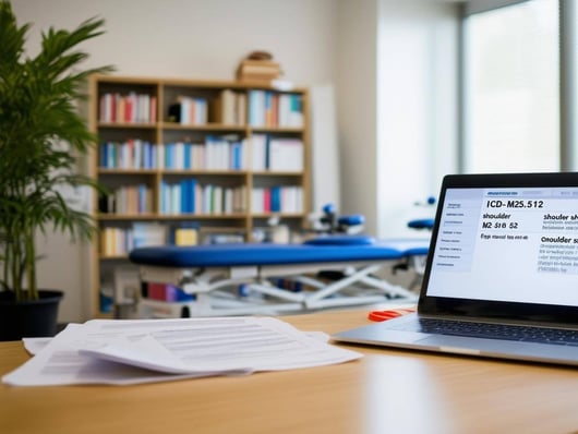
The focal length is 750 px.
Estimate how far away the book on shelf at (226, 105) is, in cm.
576.2
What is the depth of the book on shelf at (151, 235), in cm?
559.0
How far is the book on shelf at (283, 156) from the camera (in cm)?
592.2
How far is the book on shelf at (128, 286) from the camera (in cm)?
531.6
